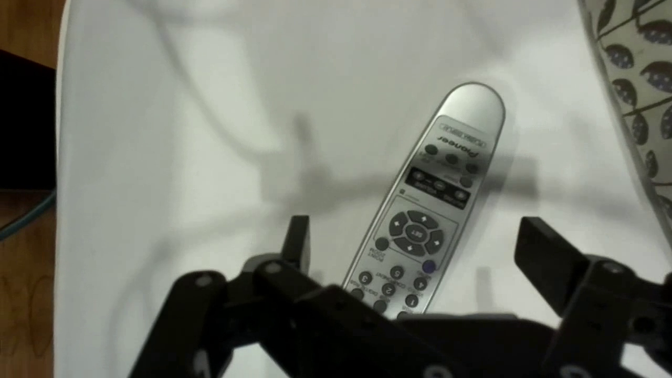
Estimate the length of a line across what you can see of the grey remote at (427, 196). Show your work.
Real size ≈ 4.5 cm
Edges: (394, 180), (469, 217)
Size in the image = √((469 - 394)² + (217 - 180)²) = 84 px
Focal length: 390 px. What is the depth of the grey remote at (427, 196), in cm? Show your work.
Depth = focal length · real size / size in the image = 390 · 4.5 / 84 = 20.9 cm
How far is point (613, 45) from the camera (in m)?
0.206
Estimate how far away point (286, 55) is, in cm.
24.4
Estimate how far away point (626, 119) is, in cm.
21.2
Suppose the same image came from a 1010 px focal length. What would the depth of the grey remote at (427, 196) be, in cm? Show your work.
Depth = focal length · real size / size in the image = 1010 · 4.5 / 84 = 54.1 cm
